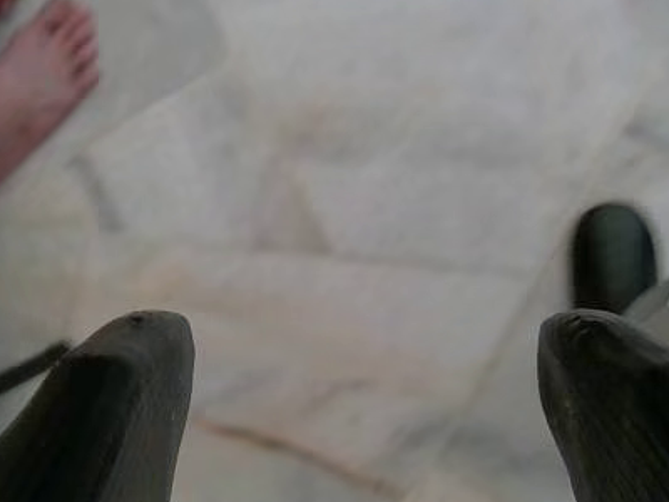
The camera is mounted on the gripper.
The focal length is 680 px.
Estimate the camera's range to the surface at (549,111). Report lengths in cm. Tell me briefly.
The estimated depth of the surface at (549,111) from the camera is 61.5 cm.
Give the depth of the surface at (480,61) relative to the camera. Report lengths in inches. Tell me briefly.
The depth of the surface at (480,61) is 24.8 in.
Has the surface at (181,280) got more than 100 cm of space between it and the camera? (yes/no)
No.
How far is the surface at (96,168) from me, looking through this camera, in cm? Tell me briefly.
The distance from the camera to the surface at (96,168) is 71.5 cm.
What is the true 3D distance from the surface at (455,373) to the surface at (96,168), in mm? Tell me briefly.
Measured in 3D, the distance from the surface at (455,373) to the surface at (96,168) is 426 mm.
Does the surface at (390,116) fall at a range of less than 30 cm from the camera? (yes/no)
No.
